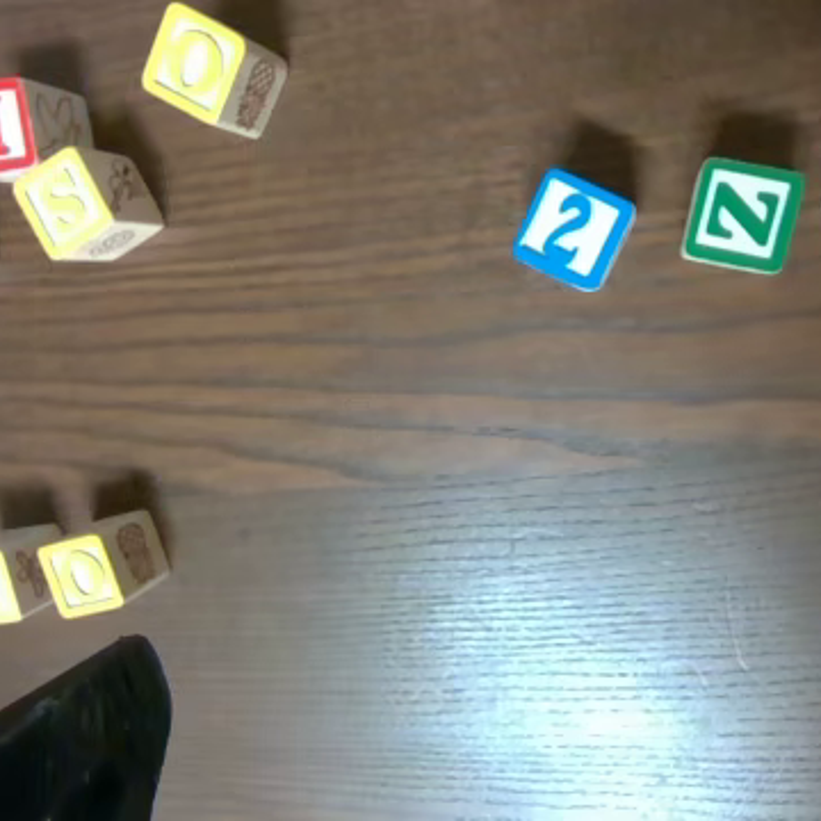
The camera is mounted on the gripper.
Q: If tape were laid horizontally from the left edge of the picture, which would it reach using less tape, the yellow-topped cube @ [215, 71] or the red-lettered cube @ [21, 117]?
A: the red-lettered cube
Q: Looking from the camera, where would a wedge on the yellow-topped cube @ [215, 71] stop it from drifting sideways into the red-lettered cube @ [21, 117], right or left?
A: left
